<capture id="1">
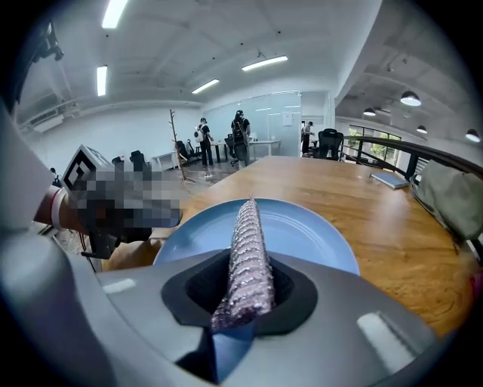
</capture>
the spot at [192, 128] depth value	4.6 meters
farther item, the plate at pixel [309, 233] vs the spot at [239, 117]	The spot at [239, 117]
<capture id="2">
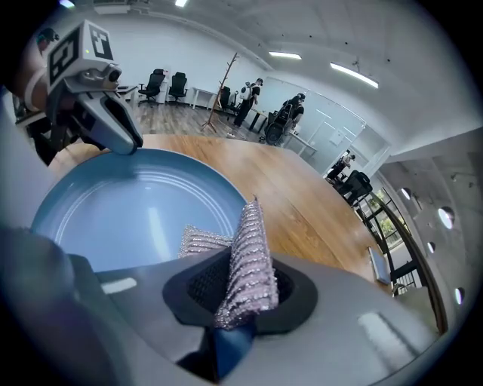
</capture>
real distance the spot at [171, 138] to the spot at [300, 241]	0.4 meters
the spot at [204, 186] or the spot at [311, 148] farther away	The spot at [311, 148]
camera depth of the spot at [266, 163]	0.3 meters
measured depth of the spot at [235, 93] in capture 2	3.8 meters
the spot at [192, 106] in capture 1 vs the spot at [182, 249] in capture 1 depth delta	4.1 meters
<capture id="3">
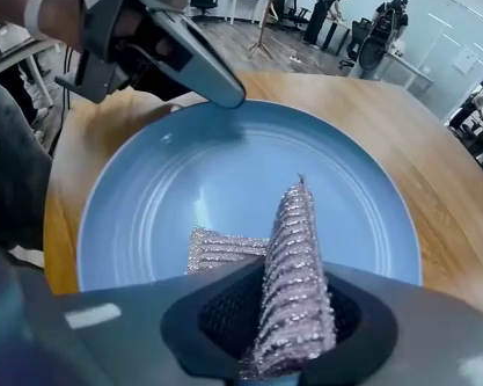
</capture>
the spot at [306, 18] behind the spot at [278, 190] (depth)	2.8 meters
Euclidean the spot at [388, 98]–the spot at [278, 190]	0.5 meters
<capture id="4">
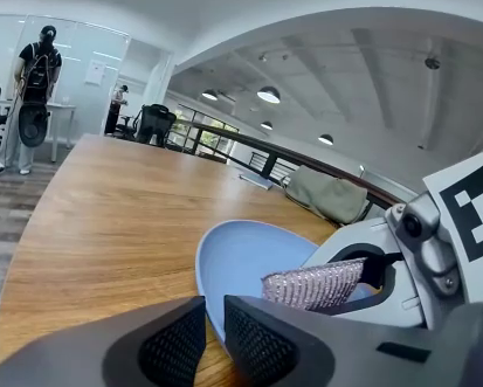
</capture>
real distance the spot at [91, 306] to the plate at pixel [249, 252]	0.2 meters
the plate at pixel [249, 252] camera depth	0.2 meters
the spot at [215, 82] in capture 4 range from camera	5.5 meters
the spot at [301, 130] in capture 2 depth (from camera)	3.1 meters
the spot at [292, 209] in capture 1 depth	0.2 meters
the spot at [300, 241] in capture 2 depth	0.2 meters
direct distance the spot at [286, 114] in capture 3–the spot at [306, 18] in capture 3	5.4 meters
